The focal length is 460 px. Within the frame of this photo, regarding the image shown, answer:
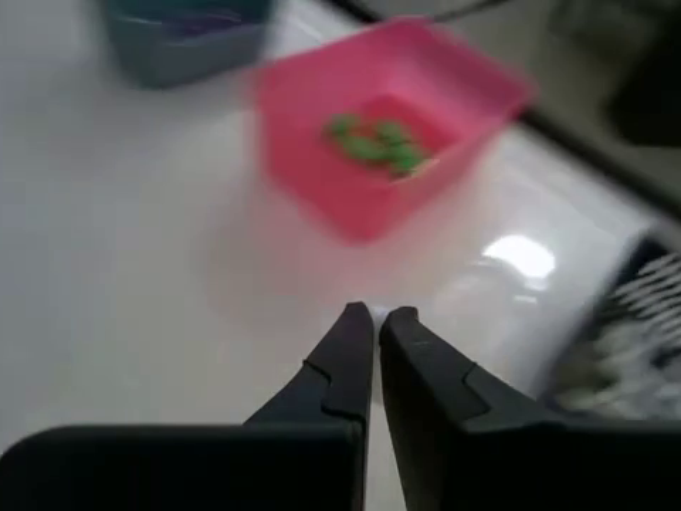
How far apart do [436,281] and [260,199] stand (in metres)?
0.134

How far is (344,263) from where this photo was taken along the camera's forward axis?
0.998ft

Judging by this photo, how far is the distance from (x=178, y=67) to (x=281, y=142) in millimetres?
123

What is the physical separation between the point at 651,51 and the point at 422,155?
2.242 metres

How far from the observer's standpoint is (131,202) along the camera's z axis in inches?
12.01

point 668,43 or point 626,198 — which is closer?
point 626,198

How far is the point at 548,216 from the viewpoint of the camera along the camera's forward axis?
36.9 cm

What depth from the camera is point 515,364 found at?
0.280 m

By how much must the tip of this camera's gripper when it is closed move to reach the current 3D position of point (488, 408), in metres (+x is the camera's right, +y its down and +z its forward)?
(0.009, 0.002, -0.047)

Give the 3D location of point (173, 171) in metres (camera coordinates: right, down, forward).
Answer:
(-0.118, -0.060, 0.329)

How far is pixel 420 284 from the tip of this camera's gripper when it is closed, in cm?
19.9

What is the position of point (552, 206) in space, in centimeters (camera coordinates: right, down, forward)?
(17.3, -4.0, 37.7)

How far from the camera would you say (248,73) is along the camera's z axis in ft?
1.364

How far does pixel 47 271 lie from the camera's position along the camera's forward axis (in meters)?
0.264

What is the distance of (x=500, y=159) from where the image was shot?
40.2 cm

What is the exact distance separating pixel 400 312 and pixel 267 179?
0.256 m

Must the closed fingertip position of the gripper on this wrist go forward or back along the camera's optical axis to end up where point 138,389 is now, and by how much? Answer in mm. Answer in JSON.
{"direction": "forward", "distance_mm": 124}

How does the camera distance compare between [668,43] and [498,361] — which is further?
[668,43]

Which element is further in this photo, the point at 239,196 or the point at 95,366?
the point at 239,196

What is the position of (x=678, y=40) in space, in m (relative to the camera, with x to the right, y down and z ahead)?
(1.391, -0.883, 1.882)

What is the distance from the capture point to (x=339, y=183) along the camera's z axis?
0.922ft

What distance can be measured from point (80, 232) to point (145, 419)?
0.129 metres

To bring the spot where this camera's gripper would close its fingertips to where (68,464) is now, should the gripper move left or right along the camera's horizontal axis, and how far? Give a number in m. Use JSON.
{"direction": "left", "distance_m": 0.032}

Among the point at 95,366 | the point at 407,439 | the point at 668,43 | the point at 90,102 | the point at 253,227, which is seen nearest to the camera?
the point at 407,439

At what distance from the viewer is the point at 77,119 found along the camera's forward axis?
34.4 cm

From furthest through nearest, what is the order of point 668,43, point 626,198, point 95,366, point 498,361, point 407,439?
point 668,43, point 626,198, point 498,361, point 95,366, point 407,439

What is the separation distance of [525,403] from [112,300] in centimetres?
25.0
